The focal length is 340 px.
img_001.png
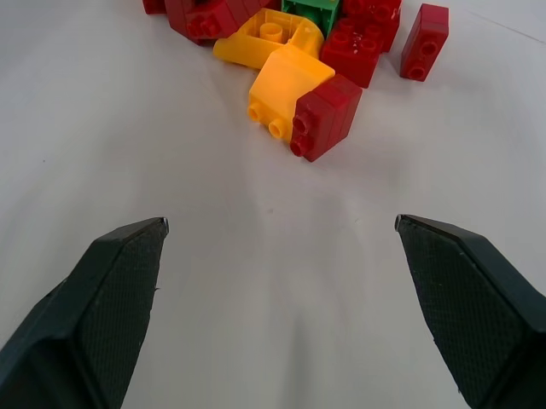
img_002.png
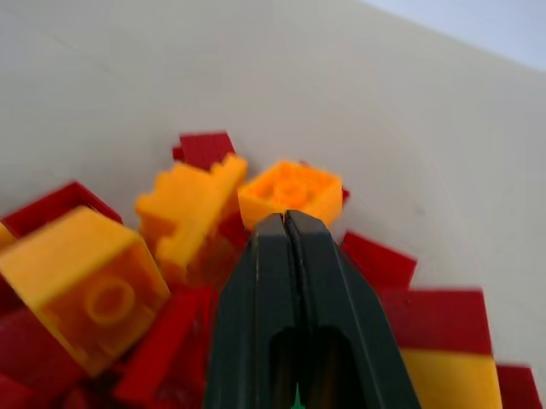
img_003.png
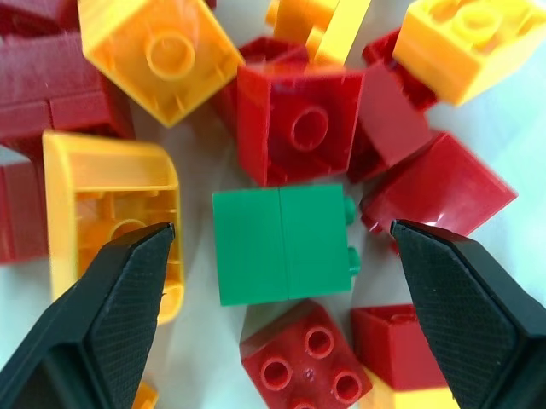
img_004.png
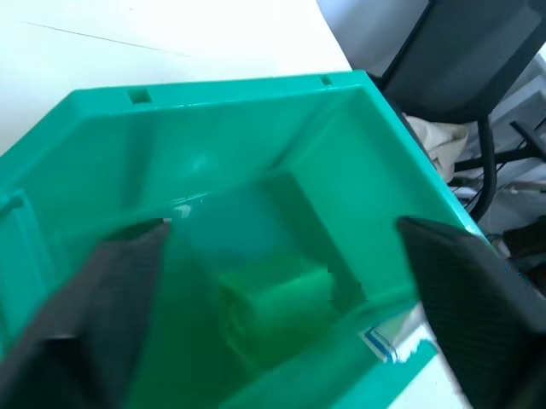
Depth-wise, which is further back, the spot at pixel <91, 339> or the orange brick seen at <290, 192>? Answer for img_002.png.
The orange brick seen at <290, 192> is more distant.
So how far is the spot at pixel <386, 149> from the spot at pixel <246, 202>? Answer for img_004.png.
roughly 9.8 cm
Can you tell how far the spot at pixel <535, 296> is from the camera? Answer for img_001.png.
Depth: 6.0 cm.
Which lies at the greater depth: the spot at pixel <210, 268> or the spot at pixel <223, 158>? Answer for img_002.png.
The spot at pixel <223, 158> is farther.
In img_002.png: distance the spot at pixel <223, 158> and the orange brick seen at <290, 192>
I'd say 5.8 cm.
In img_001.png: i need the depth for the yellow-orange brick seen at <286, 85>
The yellow-orange brick seen at <286, 85> sits about 17.1 cm away.
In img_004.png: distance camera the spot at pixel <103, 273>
Depth: 6.4 cm.
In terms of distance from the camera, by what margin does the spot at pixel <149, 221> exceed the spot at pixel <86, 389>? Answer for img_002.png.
The spot at pixel <149, 221> is 4.1 cm farther back.
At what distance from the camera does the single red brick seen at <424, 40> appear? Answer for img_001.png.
It's about 18.7 cm away.
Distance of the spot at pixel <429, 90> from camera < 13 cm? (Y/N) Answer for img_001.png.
N
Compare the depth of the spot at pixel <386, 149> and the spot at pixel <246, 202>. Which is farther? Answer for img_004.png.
Looks like the spot at pixel <246, 202>.
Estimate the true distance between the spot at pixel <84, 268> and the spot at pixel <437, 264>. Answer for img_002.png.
They're about 15.7 cm apart.
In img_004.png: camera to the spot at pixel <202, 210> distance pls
It's 21.6 cm away.
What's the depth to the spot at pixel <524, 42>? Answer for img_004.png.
It's 81.8 cm away.
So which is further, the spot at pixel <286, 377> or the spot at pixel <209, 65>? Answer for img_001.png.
Farther: the spot at pixel <209, 65>
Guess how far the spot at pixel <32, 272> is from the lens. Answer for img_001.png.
Somewhere near 14.5 cm.
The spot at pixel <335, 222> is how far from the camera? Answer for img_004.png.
Depth: 25.0 cm.
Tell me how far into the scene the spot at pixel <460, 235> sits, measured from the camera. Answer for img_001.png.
Estimated at 7.6 cm.
